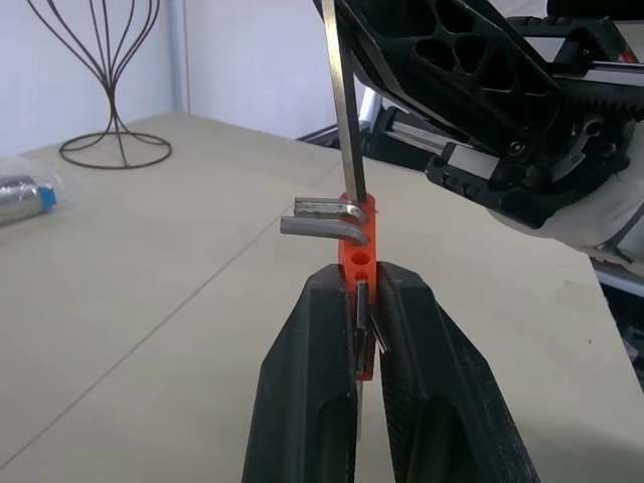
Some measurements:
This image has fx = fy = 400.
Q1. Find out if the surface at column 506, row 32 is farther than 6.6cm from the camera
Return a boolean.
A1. True

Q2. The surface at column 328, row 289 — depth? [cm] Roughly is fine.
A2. 8cm.

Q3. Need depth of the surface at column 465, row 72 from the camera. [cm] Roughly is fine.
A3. 9cm.

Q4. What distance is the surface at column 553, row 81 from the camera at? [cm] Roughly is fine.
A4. 10cm.

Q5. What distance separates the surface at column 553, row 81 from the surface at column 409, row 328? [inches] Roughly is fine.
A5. 3in.

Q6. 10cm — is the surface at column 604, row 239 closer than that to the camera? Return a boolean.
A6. False

